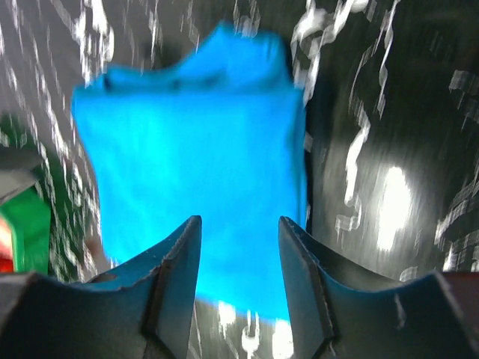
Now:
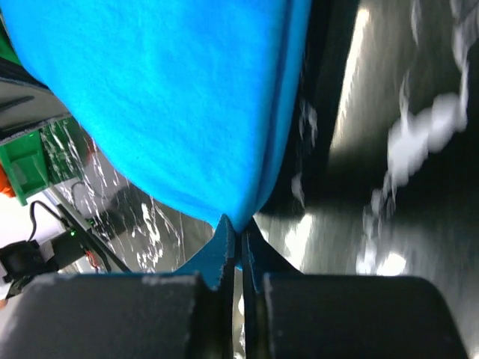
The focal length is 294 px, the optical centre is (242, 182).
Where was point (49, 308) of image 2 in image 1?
on the gripper
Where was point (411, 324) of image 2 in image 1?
on the gripper
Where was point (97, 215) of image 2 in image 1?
hidden
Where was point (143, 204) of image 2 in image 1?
hidden
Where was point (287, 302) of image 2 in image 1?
on the gripper
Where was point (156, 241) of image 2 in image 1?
hidden
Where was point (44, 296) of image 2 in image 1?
on the gripper
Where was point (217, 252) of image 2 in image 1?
on the gripper
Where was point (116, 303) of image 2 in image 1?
on the gripper
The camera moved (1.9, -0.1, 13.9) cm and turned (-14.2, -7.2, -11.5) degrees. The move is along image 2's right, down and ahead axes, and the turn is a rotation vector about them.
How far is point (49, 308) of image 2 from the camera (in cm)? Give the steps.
In image 1: it moves with the camera, so can't triangulate
Depth: about 3.2 cm
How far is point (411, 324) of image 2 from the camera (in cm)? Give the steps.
In image 1: it moves with the camera, so can't triangulate
Depth: about 3.0 cm
